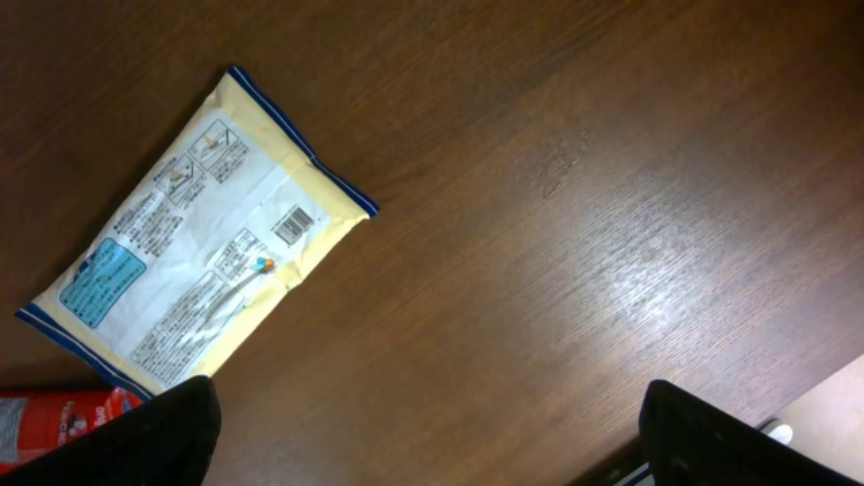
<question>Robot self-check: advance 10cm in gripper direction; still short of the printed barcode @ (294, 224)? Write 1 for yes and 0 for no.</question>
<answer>1</answer>
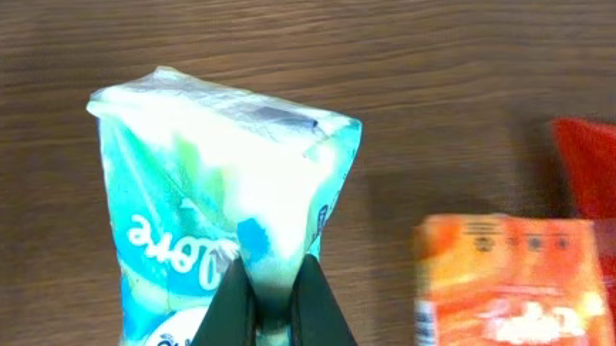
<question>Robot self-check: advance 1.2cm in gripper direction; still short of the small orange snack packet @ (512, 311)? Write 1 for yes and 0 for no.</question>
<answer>1</answer>
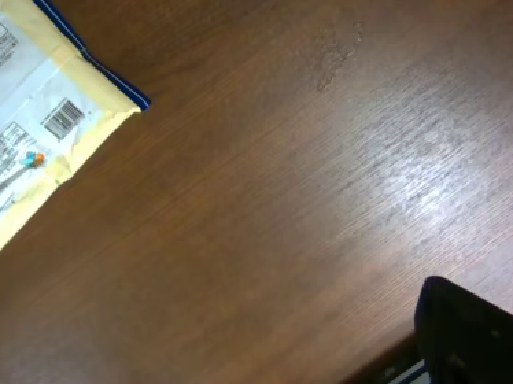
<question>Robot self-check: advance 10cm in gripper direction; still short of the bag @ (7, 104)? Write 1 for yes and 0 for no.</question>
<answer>1</answer>
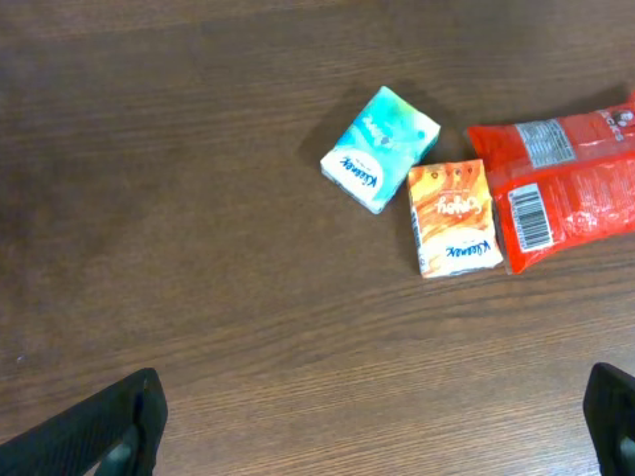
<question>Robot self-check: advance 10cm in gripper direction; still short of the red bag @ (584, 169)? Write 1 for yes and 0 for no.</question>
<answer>1</answer>
